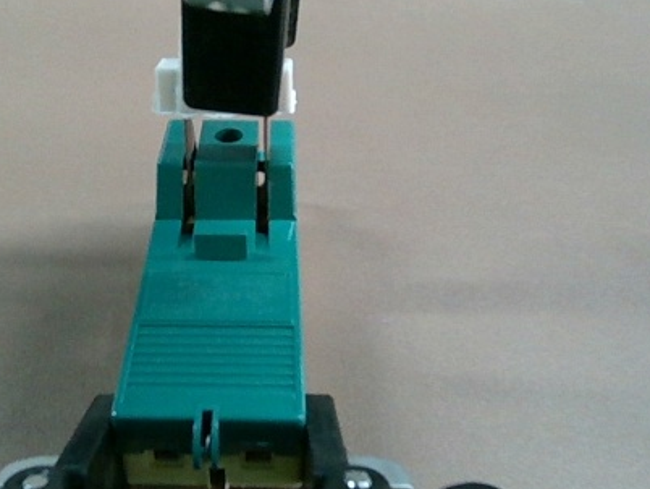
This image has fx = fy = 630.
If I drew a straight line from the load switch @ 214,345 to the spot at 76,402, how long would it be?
Roughly 51 mm

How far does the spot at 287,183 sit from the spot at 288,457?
Roughly 78 mm

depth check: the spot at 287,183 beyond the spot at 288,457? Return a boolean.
True

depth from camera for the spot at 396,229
Roughly 239 mm

